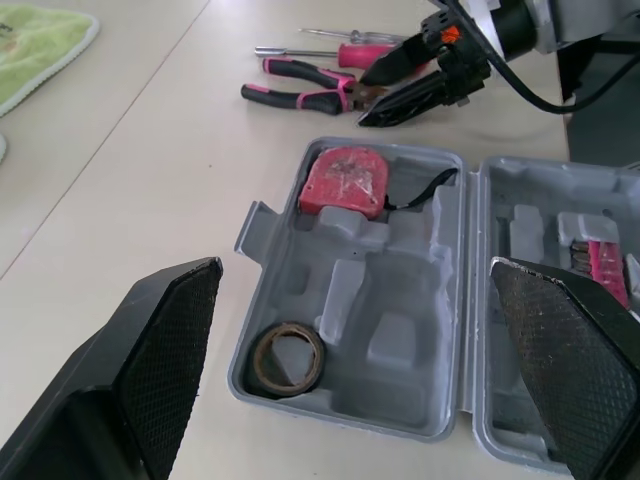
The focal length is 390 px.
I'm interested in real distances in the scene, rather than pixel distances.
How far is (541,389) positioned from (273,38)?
1.413 ft

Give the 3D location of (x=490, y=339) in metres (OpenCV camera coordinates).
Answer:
(0.096, 0.056, 0.219)

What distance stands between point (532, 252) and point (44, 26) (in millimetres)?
553

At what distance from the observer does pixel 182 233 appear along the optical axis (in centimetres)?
29.0

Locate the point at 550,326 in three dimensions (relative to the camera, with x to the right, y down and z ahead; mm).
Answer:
(45, 17, 76)

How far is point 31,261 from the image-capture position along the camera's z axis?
289mm

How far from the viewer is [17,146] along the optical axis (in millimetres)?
361

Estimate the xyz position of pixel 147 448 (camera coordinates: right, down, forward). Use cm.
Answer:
(-2.7, 3.4, 6.3)

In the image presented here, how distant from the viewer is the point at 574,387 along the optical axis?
6.8 centimetres

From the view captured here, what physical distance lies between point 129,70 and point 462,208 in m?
0.365

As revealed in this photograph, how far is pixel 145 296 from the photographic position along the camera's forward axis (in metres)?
0.071

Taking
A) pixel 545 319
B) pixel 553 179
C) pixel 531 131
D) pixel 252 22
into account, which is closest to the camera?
pixel 545 319

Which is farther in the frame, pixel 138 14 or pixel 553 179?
pixel 138 14

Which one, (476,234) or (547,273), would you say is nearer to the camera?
(547,273)

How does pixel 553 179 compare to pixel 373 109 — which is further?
pixel 373 109

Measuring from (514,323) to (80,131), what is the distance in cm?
40.0

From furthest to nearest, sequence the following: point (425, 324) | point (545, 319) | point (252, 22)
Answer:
point (252, 22)
point (425, 324)
point (545, 319)

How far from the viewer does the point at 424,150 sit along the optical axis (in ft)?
0.953

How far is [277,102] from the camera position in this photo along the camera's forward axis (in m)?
0.350

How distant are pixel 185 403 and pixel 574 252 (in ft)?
0.831

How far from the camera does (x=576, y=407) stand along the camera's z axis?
6.8 cm

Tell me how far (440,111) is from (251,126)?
0.544ft

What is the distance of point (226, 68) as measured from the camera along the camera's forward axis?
39.8 cm
